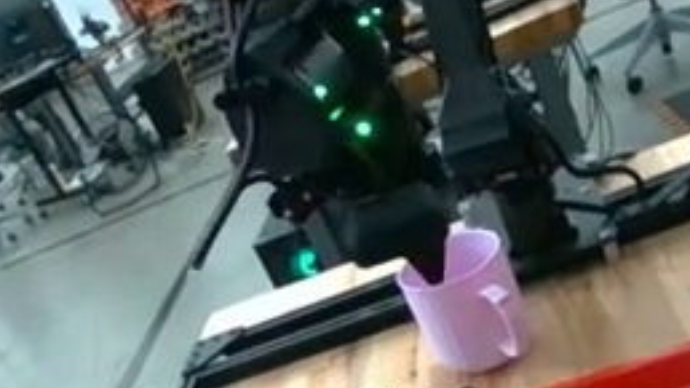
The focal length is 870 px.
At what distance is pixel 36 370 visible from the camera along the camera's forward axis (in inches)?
145.35

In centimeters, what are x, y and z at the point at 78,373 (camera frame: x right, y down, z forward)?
(-107.8, 72.8, 345.0)

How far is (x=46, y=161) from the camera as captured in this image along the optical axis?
229.63 inches

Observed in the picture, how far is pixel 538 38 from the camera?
64.68 inches

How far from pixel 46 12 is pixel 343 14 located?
5555 millimetres

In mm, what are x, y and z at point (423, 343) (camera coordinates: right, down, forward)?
(71, 135, 770)

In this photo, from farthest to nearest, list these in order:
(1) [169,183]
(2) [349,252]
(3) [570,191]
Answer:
(1) [169,183], (3) [570,191], (2) [349,252]

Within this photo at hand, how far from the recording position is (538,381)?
2.110 feet

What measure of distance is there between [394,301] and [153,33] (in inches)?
208.88

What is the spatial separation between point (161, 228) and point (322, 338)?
406.3 cm

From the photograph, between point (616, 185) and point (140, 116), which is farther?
point (140, 116)

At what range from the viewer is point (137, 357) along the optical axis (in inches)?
131.11

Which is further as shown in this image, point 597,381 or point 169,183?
point 169,183

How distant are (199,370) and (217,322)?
10.8 centimetres

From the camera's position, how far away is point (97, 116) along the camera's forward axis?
19.600 feet

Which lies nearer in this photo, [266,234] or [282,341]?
[282,341]

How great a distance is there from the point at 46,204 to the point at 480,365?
19.333ft

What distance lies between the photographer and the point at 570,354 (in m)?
0.655

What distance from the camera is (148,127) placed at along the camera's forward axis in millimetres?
5976

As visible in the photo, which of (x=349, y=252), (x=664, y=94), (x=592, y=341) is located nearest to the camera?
(x=349, y=252)

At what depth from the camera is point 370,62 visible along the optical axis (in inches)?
21.48

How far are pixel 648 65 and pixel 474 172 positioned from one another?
105.40 inches

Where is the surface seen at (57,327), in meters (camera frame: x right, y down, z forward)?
(-1.370, 0.640, 4.080)
